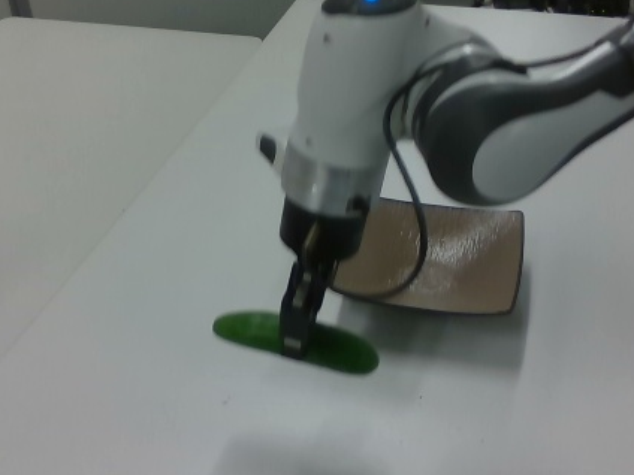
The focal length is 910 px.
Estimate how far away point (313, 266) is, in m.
0.80
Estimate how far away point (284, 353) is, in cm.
86.7
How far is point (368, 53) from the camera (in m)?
0.68
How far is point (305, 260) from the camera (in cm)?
79.8
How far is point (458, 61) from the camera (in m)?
0.70
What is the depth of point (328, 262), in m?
0.80
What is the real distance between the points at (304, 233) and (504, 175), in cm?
19.2
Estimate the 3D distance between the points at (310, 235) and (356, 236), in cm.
4.3
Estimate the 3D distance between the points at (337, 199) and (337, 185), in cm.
1.3
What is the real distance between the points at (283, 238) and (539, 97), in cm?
25.8
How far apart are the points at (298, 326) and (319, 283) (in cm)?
4.5
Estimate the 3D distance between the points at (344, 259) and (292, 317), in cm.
6.9
